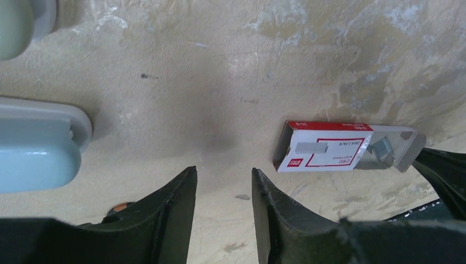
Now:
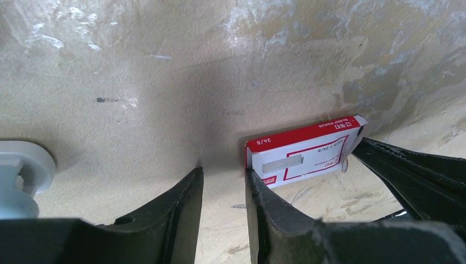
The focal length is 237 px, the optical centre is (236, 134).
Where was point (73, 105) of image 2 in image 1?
[121, 78]
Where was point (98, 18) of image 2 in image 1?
[159, 7]
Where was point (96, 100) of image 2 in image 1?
[141, 76]
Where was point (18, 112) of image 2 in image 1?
[75, 79]
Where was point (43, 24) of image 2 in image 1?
[117, 7]
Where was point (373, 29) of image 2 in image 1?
[365, 41]
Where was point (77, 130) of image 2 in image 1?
[118, 101]
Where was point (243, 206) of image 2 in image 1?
[245, 197]
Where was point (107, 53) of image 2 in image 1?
[159, 36]
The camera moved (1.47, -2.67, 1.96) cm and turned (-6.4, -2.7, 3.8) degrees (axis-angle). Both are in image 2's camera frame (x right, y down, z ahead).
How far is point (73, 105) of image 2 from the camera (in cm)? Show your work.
Match in image 1: (121, 78)
Lens distortion: small
With the camera's turn undone = (121, 78) rotated by (6.4, 2.7, -3.8) degrees = (127, 58)
Disparity in x = 127 - 73 = 54 px
Pixels from centre = 127 - 236 = -109 px
Depth = (focal length × move right - pixels from centre × move ahead) / disparity = (237 × 1.47 - (-109) × 1.96) / 54 = (348.39 - (-213.64)) / 54 = 562.03 / 54 = 10.4 cm
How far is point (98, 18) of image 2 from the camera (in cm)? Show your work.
Match in image 1: (159, 7)
Lens distortion: small
With the camera's turn undone = (159, 7) rotated by (6.4, 2.7, -3.8) degrees = (157, -22)
Disparity in x = 157 - 98 = 59 px
Pixels from centre = 157 - 236 = -79 px
Depth = (focal length × move right - pixels from centre × move ahead) / disparity = (237 × 1.47 - (-79) × 1.96) / 59 = (348.39 - (-154.84)) / 59 = 503.23 / 59 = 8.5 cm
